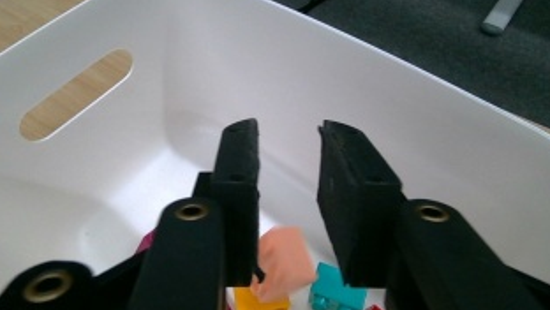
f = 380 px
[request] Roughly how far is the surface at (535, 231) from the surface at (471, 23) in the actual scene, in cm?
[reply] Just about 143.4 centimetres.
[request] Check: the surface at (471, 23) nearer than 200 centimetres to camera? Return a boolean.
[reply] True
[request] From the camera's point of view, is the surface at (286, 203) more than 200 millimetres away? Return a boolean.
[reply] True
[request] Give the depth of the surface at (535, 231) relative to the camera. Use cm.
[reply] It's roughly 17.2 centimetres from the lens.
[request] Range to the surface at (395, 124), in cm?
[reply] It's 20.3 centimetres away.
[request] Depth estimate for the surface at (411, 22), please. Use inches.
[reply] Roughly 54.8 inches from the viewpoint.
